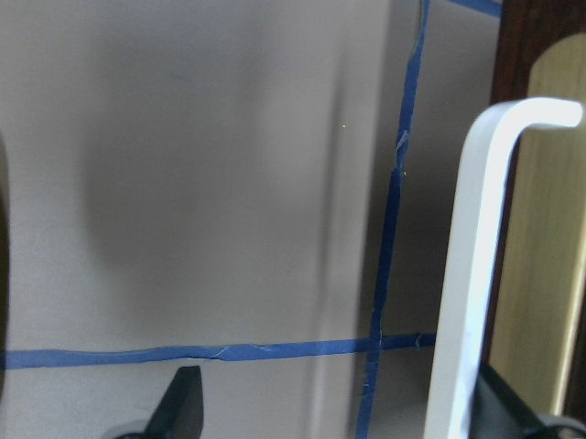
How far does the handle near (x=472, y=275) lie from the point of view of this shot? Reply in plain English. The depth is 132 millimeters.
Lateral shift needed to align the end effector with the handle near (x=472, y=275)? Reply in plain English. Approximately 43 millimeters to the right.
